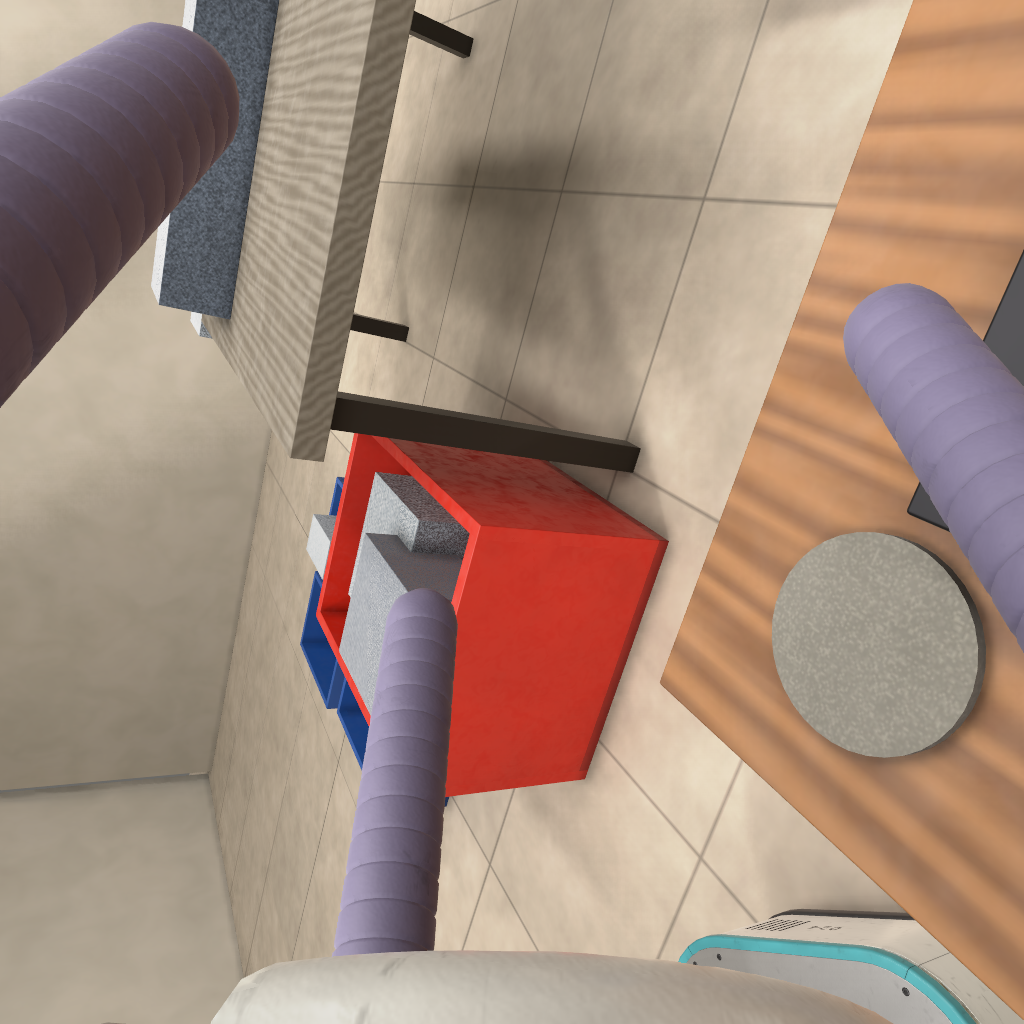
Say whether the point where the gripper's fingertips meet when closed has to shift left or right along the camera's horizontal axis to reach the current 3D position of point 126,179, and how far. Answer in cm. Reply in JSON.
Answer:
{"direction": "left", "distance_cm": 3.6}

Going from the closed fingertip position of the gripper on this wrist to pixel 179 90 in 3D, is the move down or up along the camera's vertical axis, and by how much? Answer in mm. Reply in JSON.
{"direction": "up", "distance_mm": 23}

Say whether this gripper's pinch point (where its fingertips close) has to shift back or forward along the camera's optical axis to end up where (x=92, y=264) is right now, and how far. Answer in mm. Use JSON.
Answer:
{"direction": "back", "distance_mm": 73}

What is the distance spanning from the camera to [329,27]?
1.286 meters

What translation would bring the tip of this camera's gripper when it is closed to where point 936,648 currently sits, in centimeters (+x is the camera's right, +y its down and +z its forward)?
(17.7, 8.2, 16.8)

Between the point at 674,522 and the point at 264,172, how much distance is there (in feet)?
3.989

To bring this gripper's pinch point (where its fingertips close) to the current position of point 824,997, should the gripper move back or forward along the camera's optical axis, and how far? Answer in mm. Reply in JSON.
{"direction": "back", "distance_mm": 95}

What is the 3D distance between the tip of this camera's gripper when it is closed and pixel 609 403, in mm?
1685

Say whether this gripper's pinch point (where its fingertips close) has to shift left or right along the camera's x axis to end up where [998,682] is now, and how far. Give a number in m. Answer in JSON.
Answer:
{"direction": "right", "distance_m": 0.192}

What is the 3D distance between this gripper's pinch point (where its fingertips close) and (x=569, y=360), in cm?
185.8

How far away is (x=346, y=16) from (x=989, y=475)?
140.4 centimetres

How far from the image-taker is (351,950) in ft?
0.389

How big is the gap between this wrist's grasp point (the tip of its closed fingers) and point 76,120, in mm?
81

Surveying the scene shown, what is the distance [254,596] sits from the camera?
4882mm

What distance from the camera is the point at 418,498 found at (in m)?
1.817

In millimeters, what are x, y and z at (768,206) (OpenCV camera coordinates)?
(492, -586, 1416)

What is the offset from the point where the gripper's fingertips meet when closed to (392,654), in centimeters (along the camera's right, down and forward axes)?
(-2.5, 5.6, 2.2)

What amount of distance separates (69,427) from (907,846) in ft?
16.057

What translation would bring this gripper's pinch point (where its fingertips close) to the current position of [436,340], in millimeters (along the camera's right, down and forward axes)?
(-275, -602, 2562)

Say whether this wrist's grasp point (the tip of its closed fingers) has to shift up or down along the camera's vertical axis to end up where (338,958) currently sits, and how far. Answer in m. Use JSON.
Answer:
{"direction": "down", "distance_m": 0.050}
